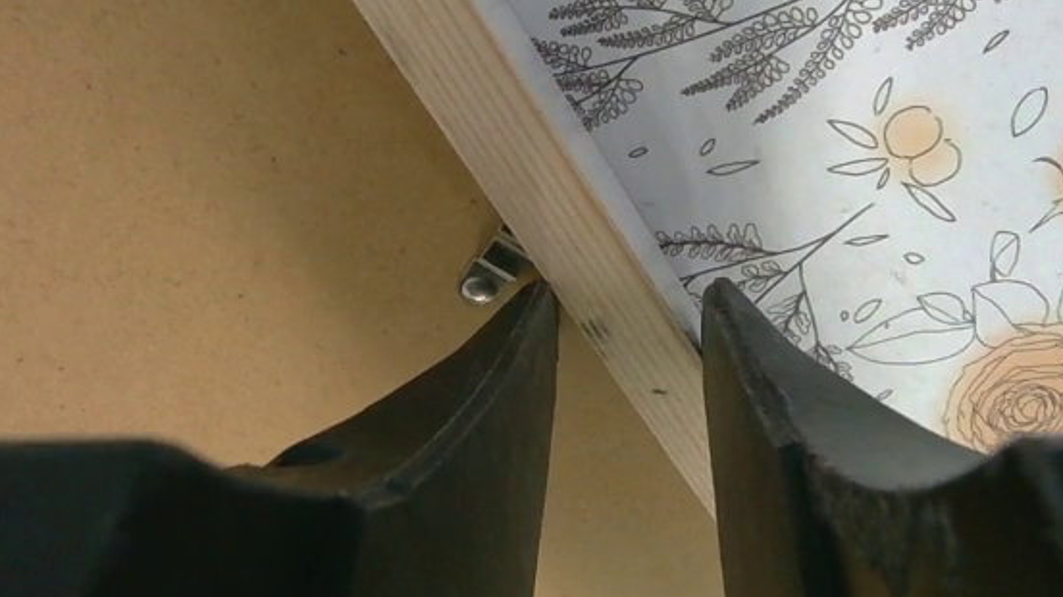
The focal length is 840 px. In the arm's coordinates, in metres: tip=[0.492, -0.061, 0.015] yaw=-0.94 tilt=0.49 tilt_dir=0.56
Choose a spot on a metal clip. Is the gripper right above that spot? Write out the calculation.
Metal clip: pixel (501, 262)
Spot straight below the gripper: (627, 296)
Offset right in the image ≈ -0.022 m
Offset up in the image ≈ 0.005 m
Image right, in the arm's axes = (cos(yaw), sin(yaw)) = (cos(-0.94), sin(-0.94)) = (0.590, -0.808)
Image up, in the arm's axes = (-sin(yaw), cos(yaw)) = (0.808, 0.590)
Move = offset right × image right + offset up × image up = -0.022 × (0.590, -0.808) + 0.005 × (0.808, 0.590) = (-0.009, 0.021) m
New position = tip + move = (0.492, -0.061) + (-0.009, 0.021) = (0.483, -0.040) m
Distance to move = √((-0.009)² + 0.021²) = 0.023 m
Lined up (within 0.02 m)? 0.023 ≥ 0.02, so no
